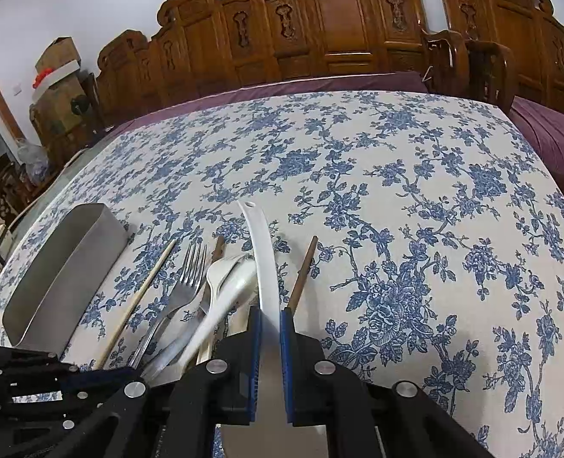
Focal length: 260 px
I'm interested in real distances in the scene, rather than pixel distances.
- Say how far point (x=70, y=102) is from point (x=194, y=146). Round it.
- 73 in
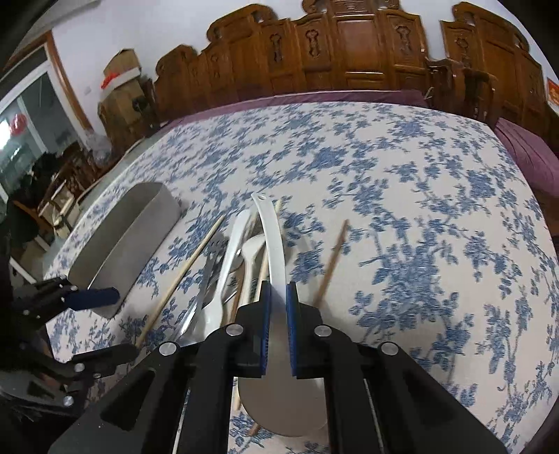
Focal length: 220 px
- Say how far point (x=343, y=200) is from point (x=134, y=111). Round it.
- 82 in
